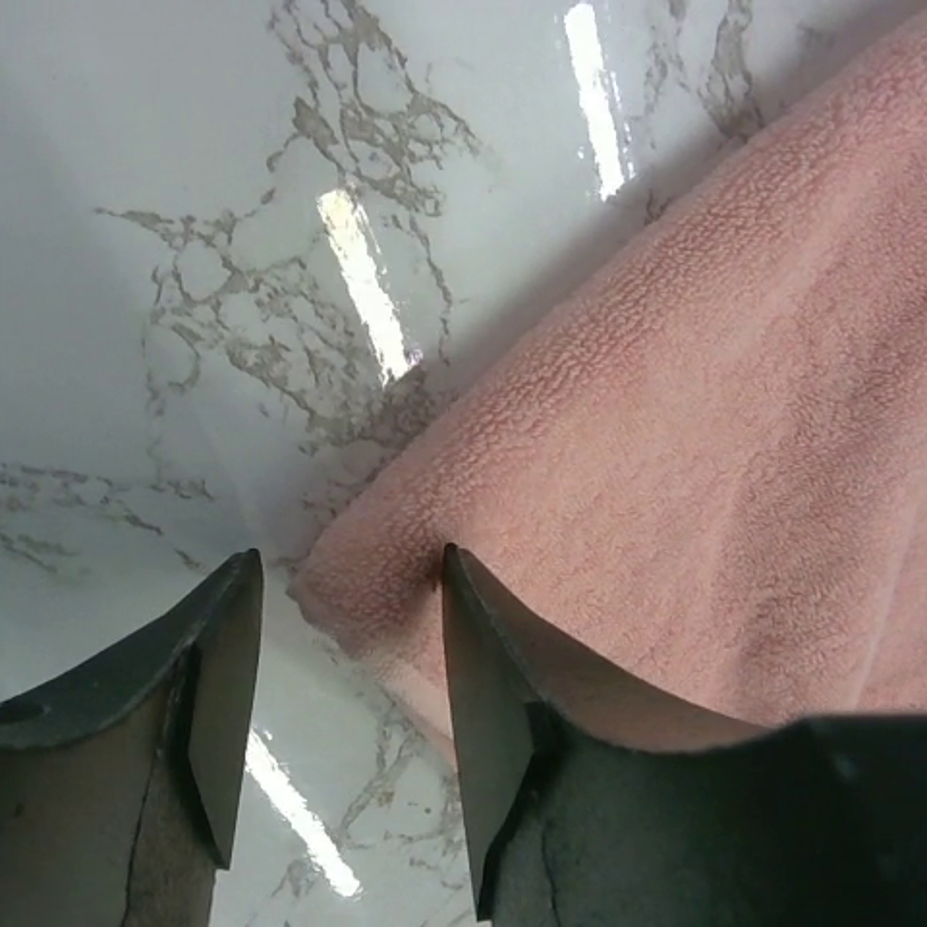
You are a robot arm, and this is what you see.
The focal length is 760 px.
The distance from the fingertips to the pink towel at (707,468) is 0.087 m.
